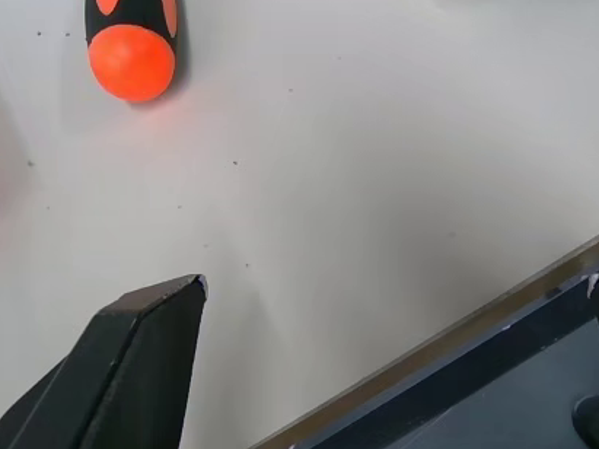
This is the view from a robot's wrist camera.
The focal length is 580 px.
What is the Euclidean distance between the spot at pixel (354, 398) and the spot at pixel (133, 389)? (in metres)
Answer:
0.068 metres
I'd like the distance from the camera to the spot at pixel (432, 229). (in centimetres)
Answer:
13.2 centimetres
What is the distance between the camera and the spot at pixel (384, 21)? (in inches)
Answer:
6.3 inches
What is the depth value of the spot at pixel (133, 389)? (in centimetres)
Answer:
7.0 centimetres
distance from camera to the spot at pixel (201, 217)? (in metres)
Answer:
0.152 metres
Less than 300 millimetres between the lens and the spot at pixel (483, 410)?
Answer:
Nope
